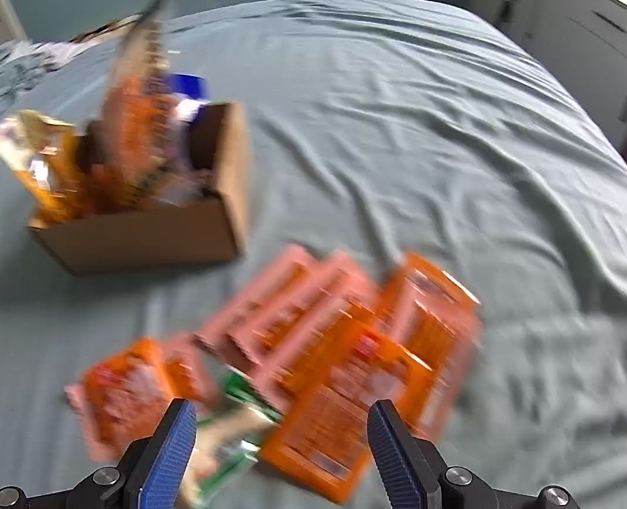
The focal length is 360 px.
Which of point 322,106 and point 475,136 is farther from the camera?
point 322,106

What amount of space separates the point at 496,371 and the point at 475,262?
98 millimetres

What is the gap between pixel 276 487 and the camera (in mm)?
202

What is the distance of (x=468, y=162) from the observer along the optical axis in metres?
0.372

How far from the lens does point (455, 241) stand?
1.020ft

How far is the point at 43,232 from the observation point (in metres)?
0.243

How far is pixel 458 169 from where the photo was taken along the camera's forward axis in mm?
365

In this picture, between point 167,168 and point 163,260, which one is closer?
point 167,168

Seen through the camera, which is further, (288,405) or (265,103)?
(265,103)

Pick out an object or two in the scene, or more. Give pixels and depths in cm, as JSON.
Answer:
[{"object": "brown cardboard box", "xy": [147, 242], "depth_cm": 27.3}, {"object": "green-and-white packet", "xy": [235, 438], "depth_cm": 22.1}]

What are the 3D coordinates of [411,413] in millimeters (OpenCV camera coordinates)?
(70, 107, 226)

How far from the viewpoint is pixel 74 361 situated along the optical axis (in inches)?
9.80

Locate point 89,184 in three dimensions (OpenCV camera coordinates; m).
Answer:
(-0.196, -0.071, 0.276)

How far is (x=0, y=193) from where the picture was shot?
40.5 centimetres

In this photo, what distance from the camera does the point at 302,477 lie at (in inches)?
7.96

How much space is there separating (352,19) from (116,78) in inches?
23.98

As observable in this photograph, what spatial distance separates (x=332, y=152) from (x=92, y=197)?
9.78 inches

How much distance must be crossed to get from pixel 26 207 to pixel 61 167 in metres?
0.206
